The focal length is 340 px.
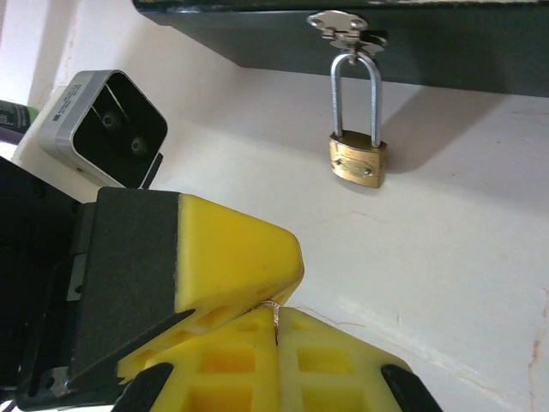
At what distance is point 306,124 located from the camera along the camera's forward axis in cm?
21.4

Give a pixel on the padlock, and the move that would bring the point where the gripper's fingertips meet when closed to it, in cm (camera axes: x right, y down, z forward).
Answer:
(358,160), offset (4.3, -5.7, 8.1)

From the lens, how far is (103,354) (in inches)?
3.24

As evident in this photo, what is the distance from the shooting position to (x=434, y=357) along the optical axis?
0.172m

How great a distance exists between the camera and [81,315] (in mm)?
89

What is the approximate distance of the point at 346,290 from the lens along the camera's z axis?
19.8cm

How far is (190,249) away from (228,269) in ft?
0.038

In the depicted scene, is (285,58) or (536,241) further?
(285,58)

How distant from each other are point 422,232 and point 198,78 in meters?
0.200

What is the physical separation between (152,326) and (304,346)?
0.038 meters

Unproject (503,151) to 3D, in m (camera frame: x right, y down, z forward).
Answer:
(0.110, -0.025, 0.158)

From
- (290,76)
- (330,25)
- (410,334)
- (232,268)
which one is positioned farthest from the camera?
(290,76)

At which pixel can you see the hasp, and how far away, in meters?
(347, 24), 0.121 meters

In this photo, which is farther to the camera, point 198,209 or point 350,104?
point 350,104

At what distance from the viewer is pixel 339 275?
0.201 meters

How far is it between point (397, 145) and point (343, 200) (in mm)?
43

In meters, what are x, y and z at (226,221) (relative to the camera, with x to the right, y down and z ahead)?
(-0.013, 0.005, 0.098)

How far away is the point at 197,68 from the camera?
10.51 inches

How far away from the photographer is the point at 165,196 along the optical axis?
10.0 cm
